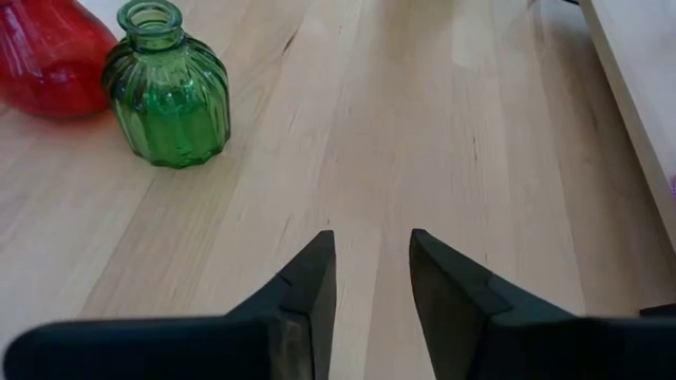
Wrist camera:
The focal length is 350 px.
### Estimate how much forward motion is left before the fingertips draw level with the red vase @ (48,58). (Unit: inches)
Around 3.9 inches forward.

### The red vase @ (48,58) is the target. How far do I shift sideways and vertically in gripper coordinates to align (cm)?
It's 16.6 centimetres left and 5.8 centimetres up in the gripper's frame.

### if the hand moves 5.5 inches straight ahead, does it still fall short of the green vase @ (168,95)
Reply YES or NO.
NO.

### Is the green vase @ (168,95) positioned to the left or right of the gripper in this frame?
That's left.

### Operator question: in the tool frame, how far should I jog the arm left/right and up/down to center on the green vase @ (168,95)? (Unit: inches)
It's 3.8 inches left and 1.6 inches up.

